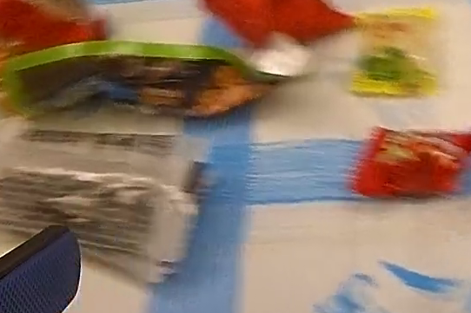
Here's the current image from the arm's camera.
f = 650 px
the red candy located at (399, 165), width
Use millimeters. Say it as you would aloud.
twenty millimetres

Please estimate the real-world length of the red candy located at (399, 165), taking its longest visible dimension. Use millimeters. Say it as you would aloud.
thirty-five millimetres

the depth at the red candy located at (399, 165), in millimeters? Say it as you would aloud.
one hundred ninety-seven millimetres

